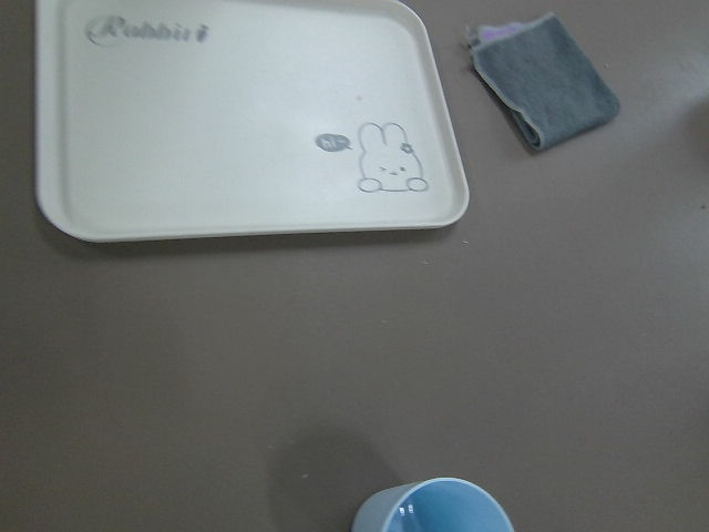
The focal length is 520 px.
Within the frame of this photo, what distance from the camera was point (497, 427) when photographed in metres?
0.37

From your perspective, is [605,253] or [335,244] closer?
[335,244]

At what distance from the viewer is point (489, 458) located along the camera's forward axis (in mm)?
362

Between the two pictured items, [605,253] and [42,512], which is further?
[605,253]

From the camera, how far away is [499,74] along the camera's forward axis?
480 mm

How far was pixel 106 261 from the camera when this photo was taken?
33.3cm

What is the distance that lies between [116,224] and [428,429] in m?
0.25

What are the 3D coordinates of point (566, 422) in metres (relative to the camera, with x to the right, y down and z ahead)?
(0.159, 0.116, 0.388)

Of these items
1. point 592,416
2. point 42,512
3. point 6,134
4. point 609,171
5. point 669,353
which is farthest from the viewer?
point 609,171

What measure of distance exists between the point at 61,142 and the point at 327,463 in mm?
278

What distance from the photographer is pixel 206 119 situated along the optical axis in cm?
38.5

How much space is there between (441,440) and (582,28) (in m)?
0.46

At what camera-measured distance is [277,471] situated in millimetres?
320

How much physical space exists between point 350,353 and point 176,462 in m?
0.13

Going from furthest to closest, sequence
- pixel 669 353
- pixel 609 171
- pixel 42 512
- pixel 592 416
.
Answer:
1. pixel 609 171
2. pixel 669 353
3. pixel 592 416
4. pixel 42 512

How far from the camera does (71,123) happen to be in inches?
13.96

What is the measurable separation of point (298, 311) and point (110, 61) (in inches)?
9.11

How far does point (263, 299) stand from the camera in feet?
1.16

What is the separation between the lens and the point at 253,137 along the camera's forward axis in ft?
1.28

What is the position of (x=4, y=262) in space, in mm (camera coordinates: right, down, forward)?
(-215, -4, 315)

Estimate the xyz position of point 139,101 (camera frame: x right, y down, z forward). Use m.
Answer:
(-0.157, -0.122, 0.374)

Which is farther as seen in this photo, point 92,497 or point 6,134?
point 6,134

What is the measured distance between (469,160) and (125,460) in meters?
0.34
